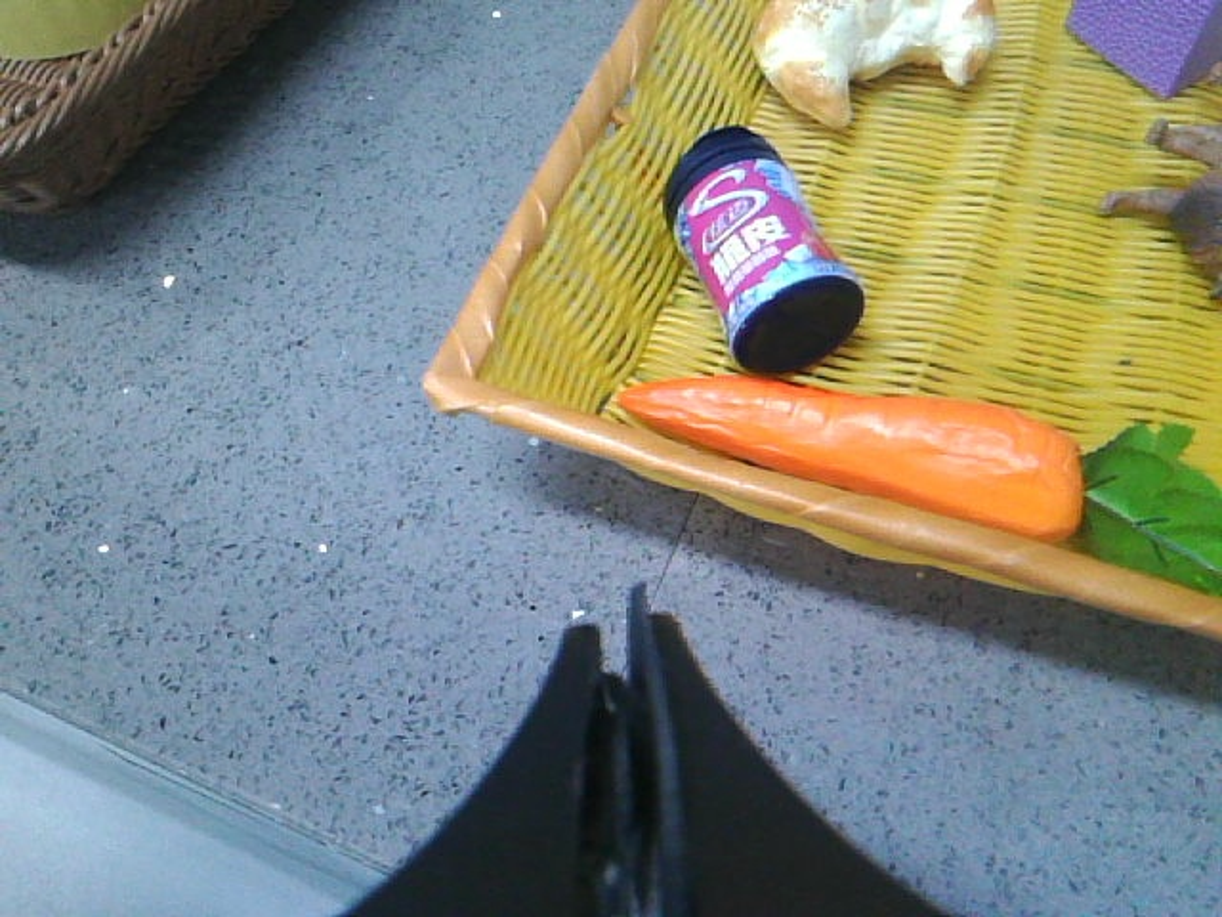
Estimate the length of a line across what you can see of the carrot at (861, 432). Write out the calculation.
True size ≈ 12.7 cm
Endpoints: (662, 381), (1080, 488)
Apparent size = sqrt((1080 - 662)^2 + (488 - 381)^2) = 431 px
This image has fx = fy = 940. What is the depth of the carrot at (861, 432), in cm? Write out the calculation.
Distance from the camera = focal length * true size / apparent size = 940 * 12.7 / 431 = 27.7 cm
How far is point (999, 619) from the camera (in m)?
0.292
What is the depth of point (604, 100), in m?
0.347
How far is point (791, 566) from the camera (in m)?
0.305
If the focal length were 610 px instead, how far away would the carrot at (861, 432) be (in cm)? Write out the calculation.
Distance from the camera = focal length * true size / apparent size = 610 * 12.7 / 431 = 18.0 cm
